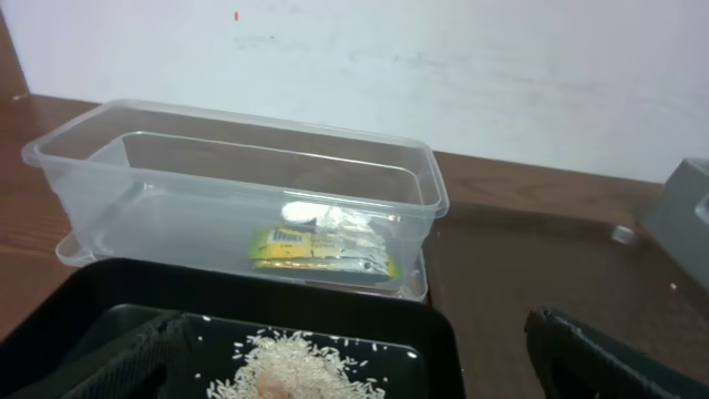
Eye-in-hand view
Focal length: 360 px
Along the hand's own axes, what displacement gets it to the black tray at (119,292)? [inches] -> Left by 7 inches / down by 4 inches / forward by 6 inches.
